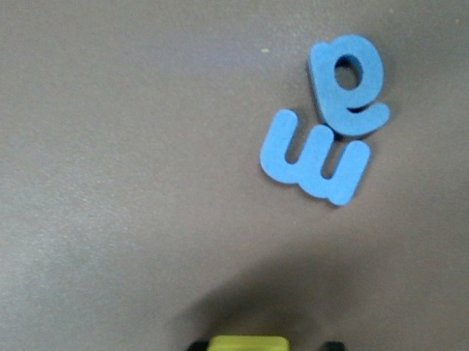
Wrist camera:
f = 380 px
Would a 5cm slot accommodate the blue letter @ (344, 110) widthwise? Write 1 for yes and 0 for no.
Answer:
1
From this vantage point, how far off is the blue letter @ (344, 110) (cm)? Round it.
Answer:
I'd estimate 13cm.
